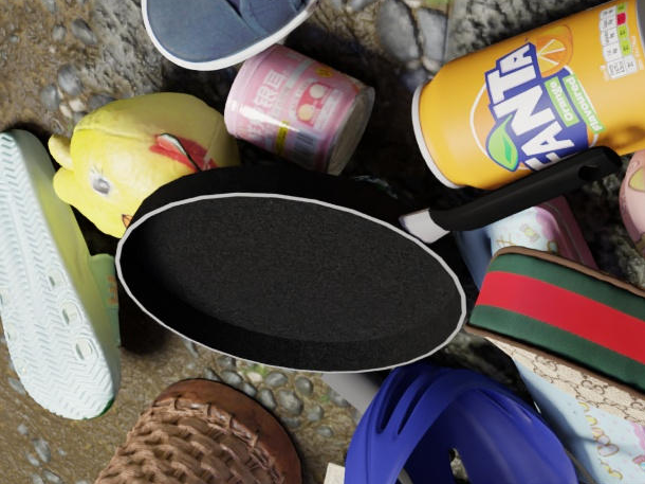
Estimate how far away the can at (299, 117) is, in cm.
61.9
